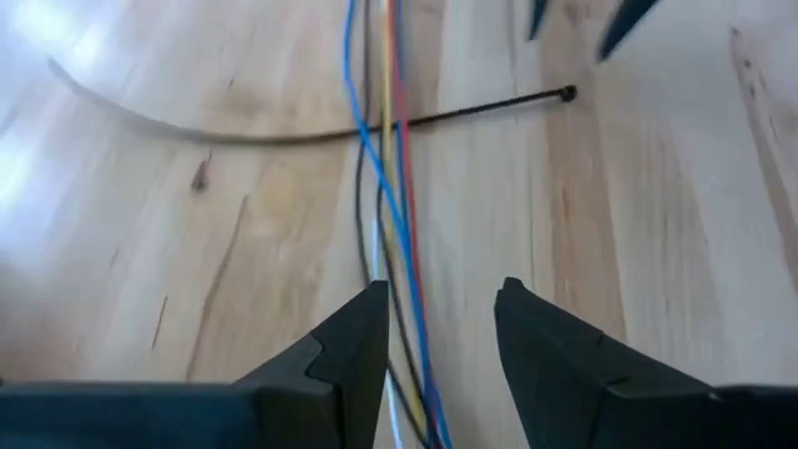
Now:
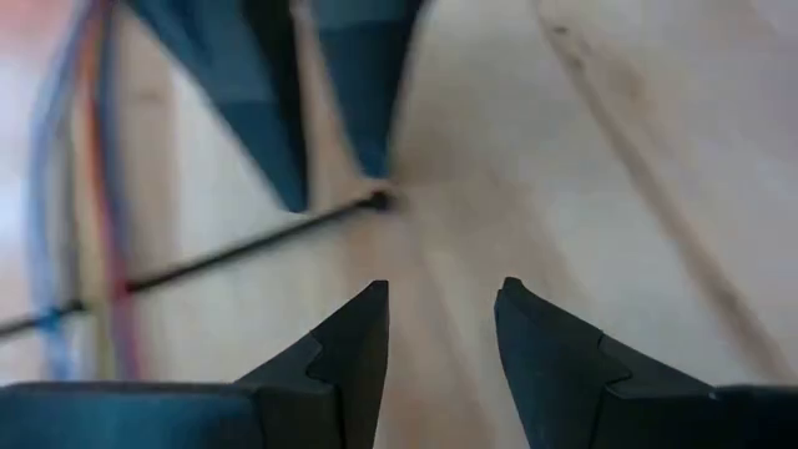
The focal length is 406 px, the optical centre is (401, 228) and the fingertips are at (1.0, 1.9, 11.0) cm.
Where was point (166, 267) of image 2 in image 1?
[431, 114]
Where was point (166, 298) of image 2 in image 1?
[429, 135]
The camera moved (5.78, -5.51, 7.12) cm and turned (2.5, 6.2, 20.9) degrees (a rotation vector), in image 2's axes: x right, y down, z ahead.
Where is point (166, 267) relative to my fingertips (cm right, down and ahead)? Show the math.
Match in image 1: (431, 114)
Lens distortion: small
Without the rotation = (431, 114) rotated by (-2.5, -6.2, -20.9) degrees = (349, 137)
Disparity in x = 349 - 166 = 183 px
Pixels from centre = 349 - 401 = -52 px
Depth = (focal length * move right - pixels from centre * move ahead) / disparity = (406 * 5.78 - (-52) * 7.12) / 183 = (2346.68 - (-370.24)) / 183 = 2716.92 / 183 = 14.8 cm
Right of the camera = (x - centre x) * depth / focal length = (166 - 401) * 14.8 / 406 = -8.6 cm
Down from the camera = (y - centre y) * depth / focal length = (267 - 228) * 14.8 / 406 = 1.4 cm
From the fingertips = (right, down, depth) - fingertips = (-8.6, 1.4, 14.8) - (1.0, 1.9, 11.0) = (-9.6, -0.5, 3.8) cm
Between the fingers? no
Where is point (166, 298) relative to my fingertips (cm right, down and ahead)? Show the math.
Match in image 1: (429, 135)
Lens distortion: small
Without the rotation = (429, 135) rotated by (-2.5, -6.2, -20.9) degrees = (354, 157)
Disparity in x = 354 - 166 = 188 px
Pixels from centre = 354 - 401 = -47 px
Depth = (focal length * move right - pixels from centre * move ahead) / disparity = (406 * 5.78 - (-47) * 7.12) / 188 = (2346.68 - (-334.64)) / 188 = 2681.32 / 188 = 14.3 cm
Right of the camera = (x - centre x) * depth / focal length = (166 - 401) * 14.3 / 406 = -8.3 cm
Down from the camera = (y - centre y) * depth / focal length = (298 - 228) * 14.3 / 406 = 2.5 cm
From the fingertips = (right, down, depth) - fingertips = (-8.3, 2.5, 14.3) - (1.0, 1.9, 11.0) = (-9.3, 0.6, 3.3) cm
Between the fingers? no
